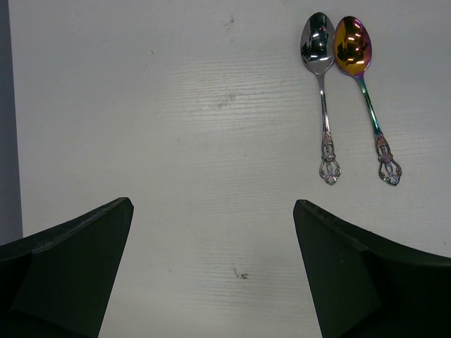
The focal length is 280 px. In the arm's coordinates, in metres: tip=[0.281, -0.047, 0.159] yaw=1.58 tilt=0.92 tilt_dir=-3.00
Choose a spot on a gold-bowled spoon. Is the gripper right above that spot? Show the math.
Gold-bowled spoon: pixel (363, 84)
Spot straight below the gripper: (241, 192)
Offset right in the picture ≈ 0.120 m
Offset up in the picture ≈ 0.106 m
Picture right, in the arm's axes = (cos(yaw), sin(yaw)) = (cos(1.58), sin(1.58)) = (-0.009, 1.000)
Picture up, in the arm's axes = (-sin(yaw), cos(yaw)) = (-1.000, -0.009)
Move = offset right × picture right + offset up × picture up = 0.120 × (-0.009, 1.000) + 0.106 × (-1.000, -0.009) = (-0.107, 0.119) m
New position = tip + move = (0.281, -0.047) + (-0.107, 0.119) = (0.174, 0.072) m
Length of the move = √((-0.107)² + 0.119²) = 0.160 m
Lined up (within 0.02 m)? 0.160 ≥ 0.02, so no
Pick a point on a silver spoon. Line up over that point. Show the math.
Silver spoon: pixel (320, 84)
Spot straight below the gripper: (241, 192)
Offset right in the picture ≈ 0.081 m
Offset up in the picture ≈ 0.108 m
Picture right, in the arm's axes = (cos(yaw), sin(yaw)) = (cos(1.58), sin(1.58)) = (-0.009, 1.000)
Picture up, in the arm's axes = (-sin(yaw), cos(yaw)) = (-1.000, -0.009)
Move = offset right × picture right + offset up × picture up = 0.081 × (-0.009, 1.000) + 0.108 × (-1.000, -0.009) = (-0.109, 0.080) m
New position = tip + move = (0.281, -0.047) + (-0.109, 0.080) = (0.172, 0.033) m
Length of the move = √((-0.109)² + 0.080²) = 0.135 m
Already lined up (within 0.02 m)? 0.135 ≥ 0.02, so no
